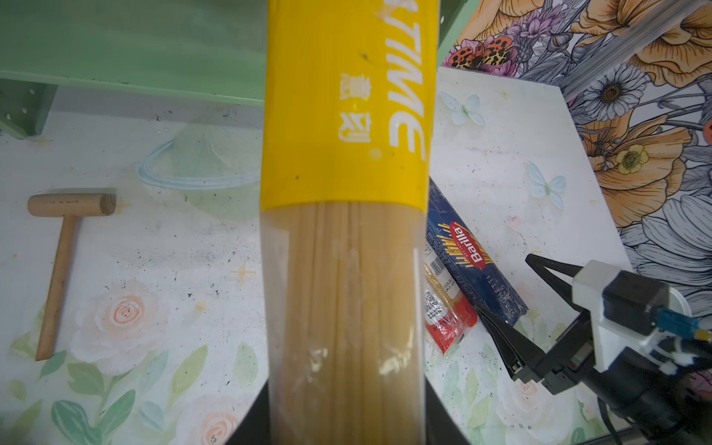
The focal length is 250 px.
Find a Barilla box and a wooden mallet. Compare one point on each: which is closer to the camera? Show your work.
Barilla box: at (488, 291), depth ≈ 39.4 cm
Wooden mallet: at (72, 206), depth ≈ 30.7 cm
Compare the depths: 30.7 < 39.4
Closer to the camera: wooden mallet
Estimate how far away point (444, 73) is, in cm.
58.8
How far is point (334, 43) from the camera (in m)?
0.074
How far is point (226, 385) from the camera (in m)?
0.310
